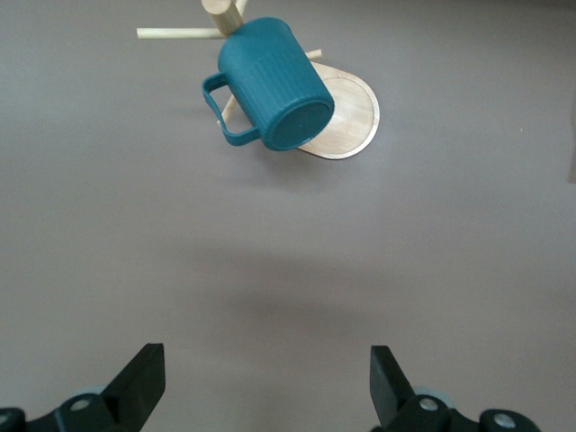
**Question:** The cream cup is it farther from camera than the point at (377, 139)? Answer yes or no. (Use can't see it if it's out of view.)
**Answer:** can't see it

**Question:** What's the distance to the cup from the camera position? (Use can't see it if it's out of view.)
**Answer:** 29 cm

